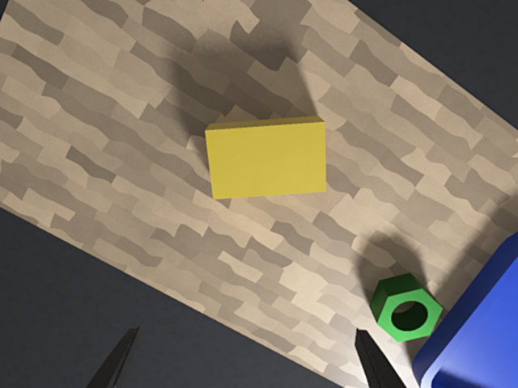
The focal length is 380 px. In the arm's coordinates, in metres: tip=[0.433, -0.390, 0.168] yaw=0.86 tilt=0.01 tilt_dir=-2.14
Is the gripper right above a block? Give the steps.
Block: pixel (267, 157)
Spot straight below the gripper: (251, 235)
Error right in the picture ≈ 0.008 m
Error up in the picture ≈ 0.061 m
Picture right, in the arm's axes = (cos(yaw), sin(yaw)) = (cos(0.86), sin(0.86)) = (0.652, 0.758)
Picture up, in the arm's axes = (-sin(yaw), cos(yaw)) = (-0.758, 0.652)
Move = error right · picture right + error up · picture up = 0.008 · (0.652, 0.758) + 0.061 · (-0.758, 0.652) = (-0.041, 0.046) m
Goal = tip + move = (0.433, -0.390) + (-0.041, 0.046) = (0.392, -0.344) m
Distance to move = √((-0.041)² + 0.046²) = 0.062 m
Lined up (within 0.02 m)? 0.062 ≥ 0.02, so no
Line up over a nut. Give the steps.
Nut: pixel (410, 318)
Spot straight below the gripper: (251, 235)
Error right in the picture ≈ 0.113 m
Error up in the picture ≈ -0.058 m
Picture right, in the arm's axes = (cos(yaw), sin(yaw)) = (cos(0.86), sin(0.86)) = (0.652, 0.758)
Picture up, in the arm's axes = (-sin(yaw), cos(yaw)) = (-0.758, 0.652)
Move = error right · picture right + error up · picture up = 0.113 · (0.652, 0.758) + (-0.058) · (-0.758, 0.652) = (0.118, 0.048) m
Goal = tip + move = (0.433, -0.390) + (0.118, 0.048) = (0.551, -0.342) m
Distance to move = √(0.118² + 0.048²) = 0.127 m
Already lined up (within 0.02 m)? 0.127 ≥ 0.02, so no
